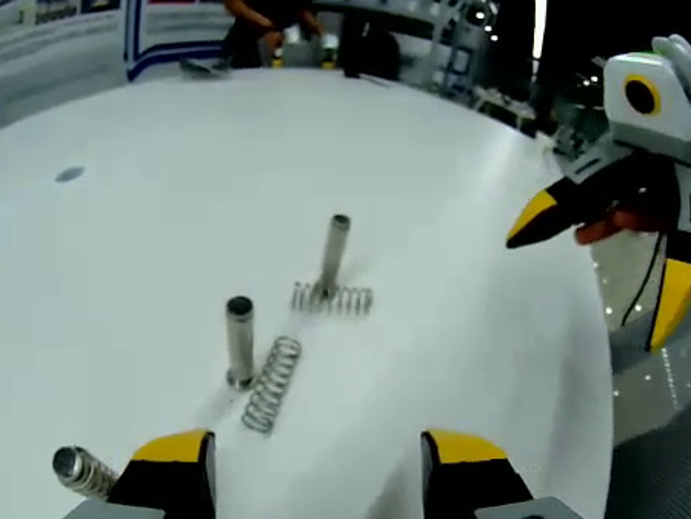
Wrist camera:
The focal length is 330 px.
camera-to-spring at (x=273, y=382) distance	16 centimetres
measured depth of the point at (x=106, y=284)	18 centimetres
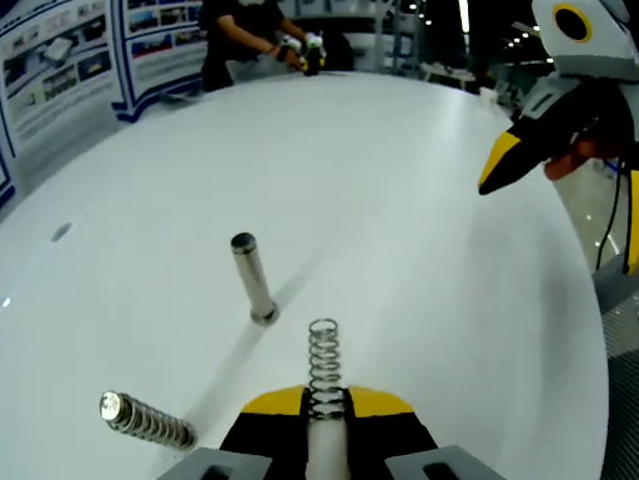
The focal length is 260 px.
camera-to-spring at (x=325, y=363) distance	12 centimetres
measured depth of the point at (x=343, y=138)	37 centimetres
